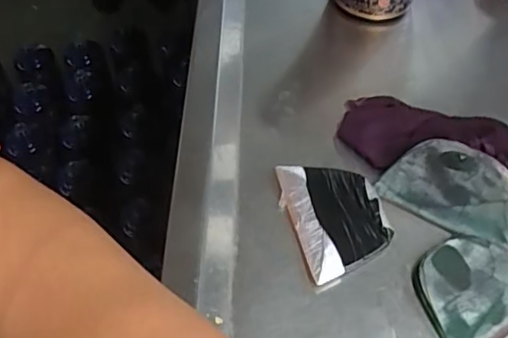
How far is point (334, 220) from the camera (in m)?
0.37
